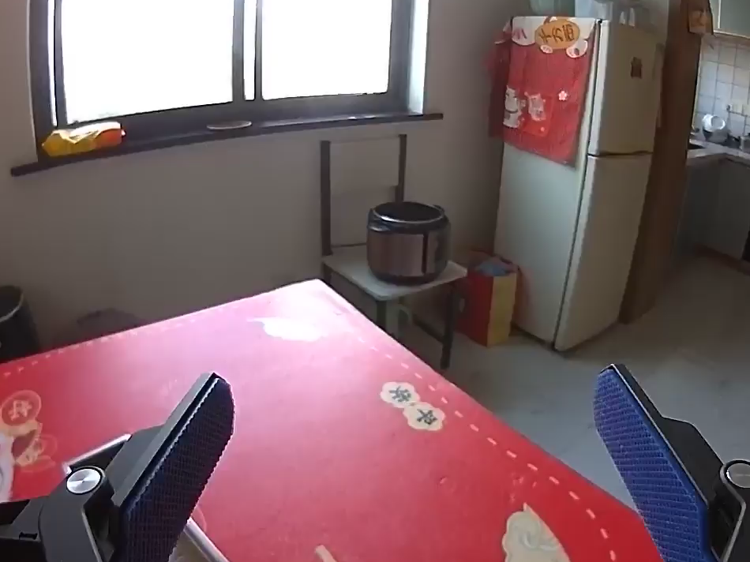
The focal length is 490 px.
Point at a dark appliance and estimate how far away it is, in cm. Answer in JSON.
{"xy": [410, 236], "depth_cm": 151.6}
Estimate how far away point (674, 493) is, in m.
0.076
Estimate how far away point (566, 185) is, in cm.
179.4
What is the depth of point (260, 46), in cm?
149.5
